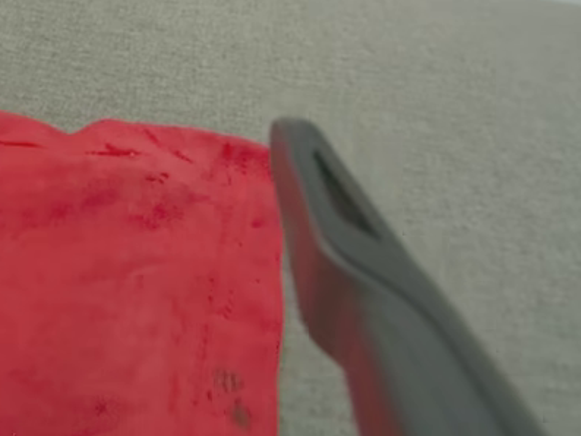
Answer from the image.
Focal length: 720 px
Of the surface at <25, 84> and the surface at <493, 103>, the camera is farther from the surface at <493, 103>.
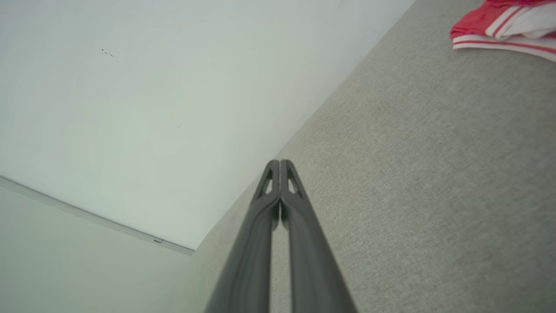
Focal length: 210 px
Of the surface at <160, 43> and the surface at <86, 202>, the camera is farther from the surface at <86, 202>.
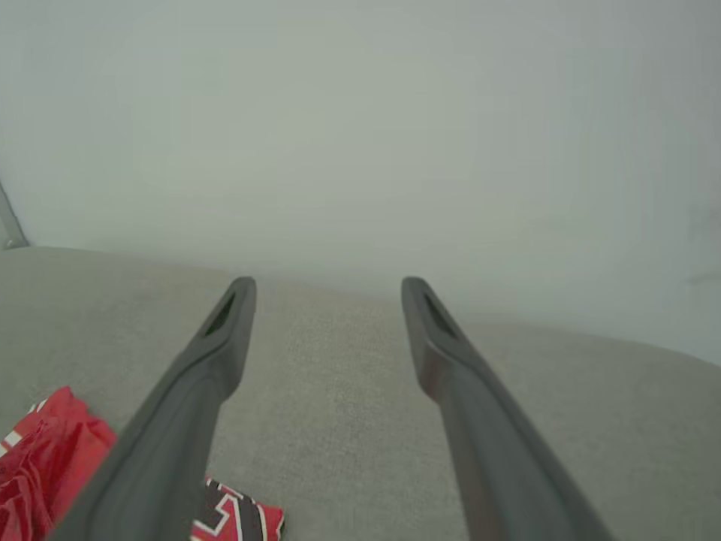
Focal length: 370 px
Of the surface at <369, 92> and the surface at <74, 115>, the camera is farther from the surface at <74, 115>.
